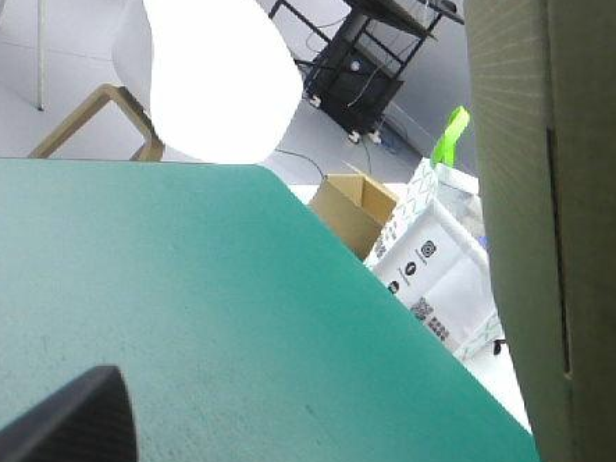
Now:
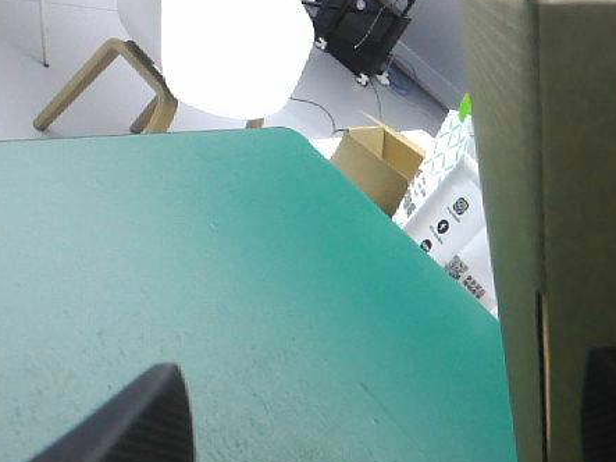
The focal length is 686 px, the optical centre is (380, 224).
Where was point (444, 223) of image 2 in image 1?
[411, 265]
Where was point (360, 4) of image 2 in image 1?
[355, 66]
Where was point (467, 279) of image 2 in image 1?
[432, 320]
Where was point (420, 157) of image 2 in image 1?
[394, 203]
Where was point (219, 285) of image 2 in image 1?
[171, 304]
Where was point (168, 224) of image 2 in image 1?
[127, 244]
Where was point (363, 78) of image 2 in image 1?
[355, 136]
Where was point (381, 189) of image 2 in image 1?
[356, 234]
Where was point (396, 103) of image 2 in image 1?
[386, 160]
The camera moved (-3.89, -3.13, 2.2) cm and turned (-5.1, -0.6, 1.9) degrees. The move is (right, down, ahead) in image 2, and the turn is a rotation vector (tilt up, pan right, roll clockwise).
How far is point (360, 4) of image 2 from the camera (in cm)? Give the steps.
Match in image 1: (355, 66)
Lens distortion: small
With the camera's turn undone = (355, 66) rotated by (5.1, 0.6, -1.9) degrees = (355, 1)
Parallax in x = 355 - 360 = -5 px, too small to triangulate
Depth by eye ≈ 446.2 cm
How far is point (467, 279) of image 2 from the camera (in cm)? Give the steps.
Match in image 1: (432, 320)
Lens distortion: small
With the camera's turn undone = (432, 320) rotated by (5.1, 0.6, -1.9) degrees = (441, 257)
Parallax in x = 441 - 467 = -26 px
Pixels from centre = 441 - 380 = 61 px
Depth = (focal length · move right - pixels from centre · move ahead) / parallax = (686 · (-3.89) - 61 · 2.2) / (-26) = (-2668.54 - 134.2) / (-26) = -2802.74 / (-26) = 107.8 cm
